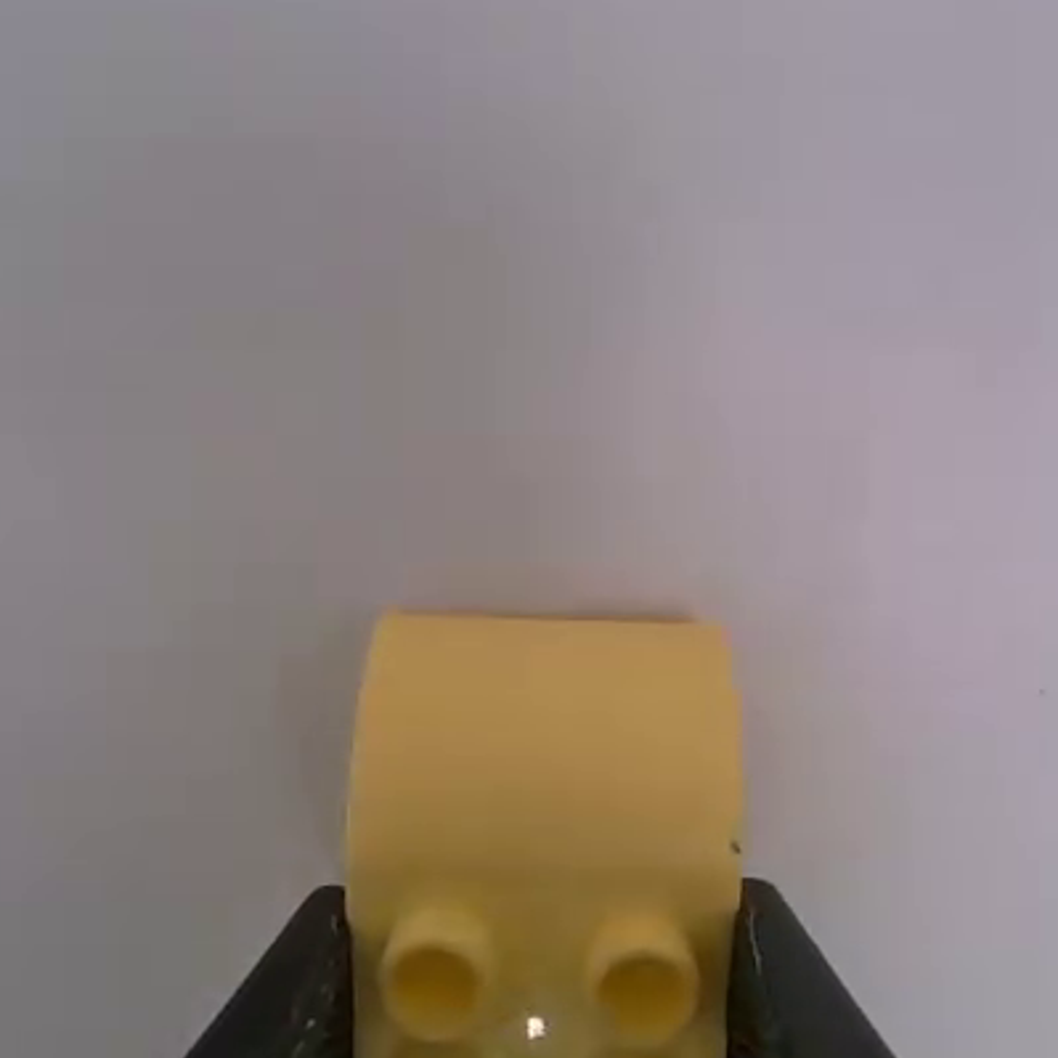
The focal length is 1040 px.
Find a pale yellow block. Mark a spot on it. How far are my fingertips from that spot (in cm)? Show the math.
Where the fingertips would meet: at (515, 948), depth ≈ 9.5 cm
Pale yellow block: at (544, 815), depth ≈ 8.3 cm
Forward = object depth - fingertip depth = 8.3 - 9.5 = -1.2 cm
Right of the fingertips ≈ 0.2 cm
Down from the fingertips ≈ -1.5 cm
Total distance = sqrt(forward^2 + right^2 + down^2) = sqrt((-1.2)^2 + 0.2^2 + (-1.5)^2) = 1.9 cm
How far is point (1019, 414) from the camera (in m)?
0.10
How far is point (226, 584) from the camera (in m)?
0.10
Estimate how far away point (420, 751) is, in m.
0.08
